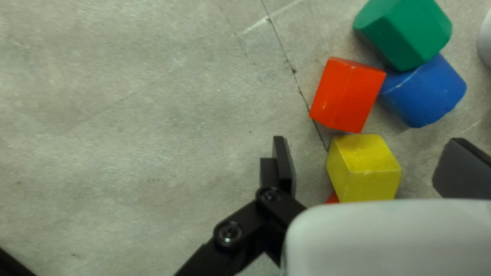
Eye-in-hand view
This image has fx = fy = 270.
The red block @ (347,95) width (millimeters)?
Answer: 35
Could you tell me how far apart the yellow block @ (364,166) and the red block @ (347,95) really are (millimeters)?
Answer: 56
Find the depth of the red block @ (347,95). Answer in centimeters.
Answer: 16.6
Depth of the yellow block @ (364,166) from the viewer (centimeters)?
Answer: 19.1
